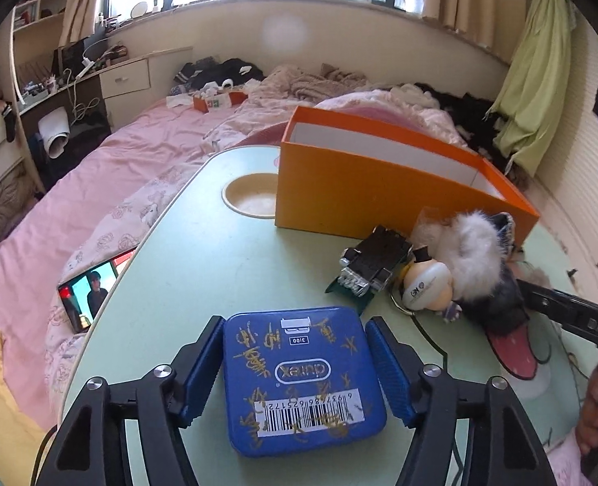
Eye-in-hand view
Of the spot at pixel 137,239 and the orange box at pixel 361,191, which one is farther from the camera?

The spot at pixel 137,239.

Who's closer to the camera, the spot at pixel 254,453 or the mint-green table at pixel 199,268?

The spot at pixel 254,453.

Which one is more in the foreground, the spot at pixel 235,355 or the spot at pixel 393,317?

The spot at pixel 235,355.

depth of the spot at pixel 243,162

About 28.1 centimeters.

